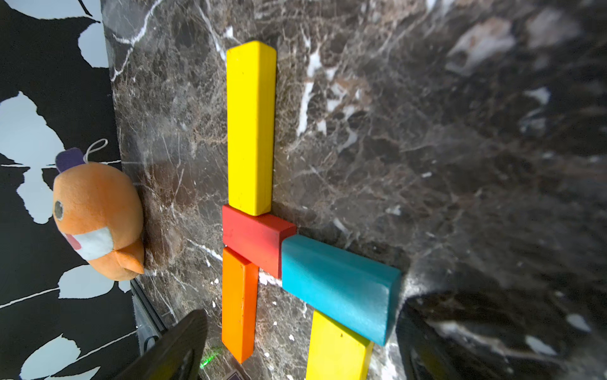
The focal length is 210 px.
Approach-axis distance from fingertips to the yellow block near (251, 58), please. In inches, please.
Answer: 3 inches
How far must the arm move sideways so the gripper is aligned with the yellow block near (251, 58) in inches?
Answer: 1 inch left
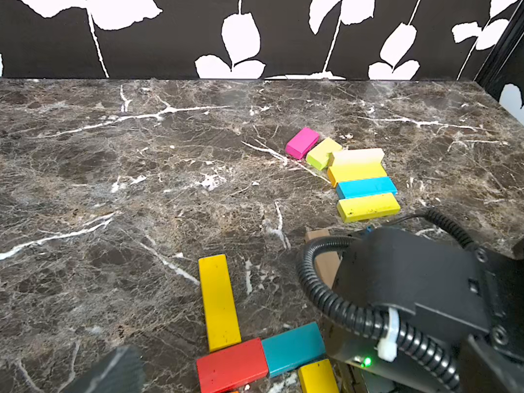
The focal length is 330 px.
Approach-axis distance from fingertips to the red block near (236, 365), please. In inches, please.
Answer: 5 inches
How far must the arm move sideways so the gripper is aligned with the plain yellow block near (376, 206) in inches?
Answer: 5 inches right
